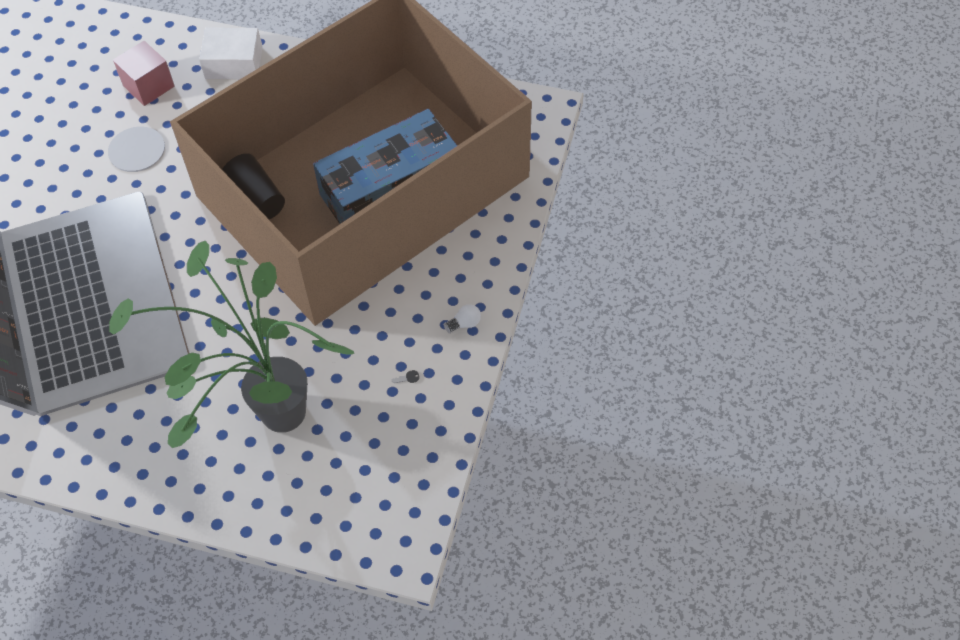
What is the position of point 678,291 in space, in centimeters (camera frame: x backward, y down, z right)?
(-249.3, -5.8, 40.4)

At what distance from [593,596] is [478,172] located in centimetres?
84.7

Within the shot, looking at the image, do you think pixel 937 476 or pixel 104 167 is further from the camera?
pixel 937 476

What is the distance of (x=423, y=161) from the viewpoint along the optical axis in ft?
5.766

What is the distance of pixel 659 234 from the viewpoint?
2.567 m

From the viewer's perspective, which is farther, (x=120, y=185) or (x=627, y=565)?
(x=627, y=565)

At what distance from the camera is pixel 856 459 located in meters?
2.294

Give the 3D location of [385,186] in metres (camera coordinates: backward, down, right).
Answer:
(-1.737, -0.189, -0.134)

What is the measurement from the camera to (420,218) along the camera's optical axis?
1706 mm

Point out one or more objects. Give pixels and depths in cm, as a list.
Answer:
- box [379,163]: 175.7 cm
- laptop [77,303]: 172.0 cm

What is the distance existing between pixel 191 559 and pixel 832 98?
5.568 feet

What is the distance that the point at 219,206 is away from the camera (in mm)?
1747

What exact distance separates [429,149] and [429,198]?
114mm

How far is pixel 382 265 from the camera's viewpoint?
1.723m

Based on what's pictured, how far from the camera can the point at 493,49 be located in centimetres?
284.4

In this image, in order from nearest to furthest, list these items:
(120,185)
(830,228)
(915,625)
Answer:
(120,185) → (915,625) → (830,228)

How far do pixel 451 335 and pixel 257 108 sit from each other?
1.450 feet

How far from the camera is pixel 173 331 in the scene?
1695 mm
